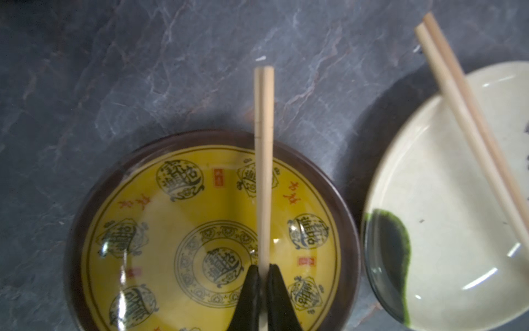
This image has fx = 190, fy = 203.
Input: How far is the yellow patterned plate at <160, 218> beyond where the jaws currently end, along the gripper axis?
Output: 1.5cm
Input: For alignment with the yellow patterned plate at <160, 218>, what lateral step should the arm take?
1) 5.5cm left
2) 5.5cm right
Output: 1) 5.5cm left
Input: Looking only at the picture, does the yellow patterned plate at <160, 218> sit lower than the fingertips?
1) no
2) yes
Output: 1) no
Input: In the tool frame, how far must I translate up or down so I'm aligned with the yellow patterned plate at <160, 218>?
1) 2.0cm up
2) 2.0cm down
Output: 1) 2.0cm up
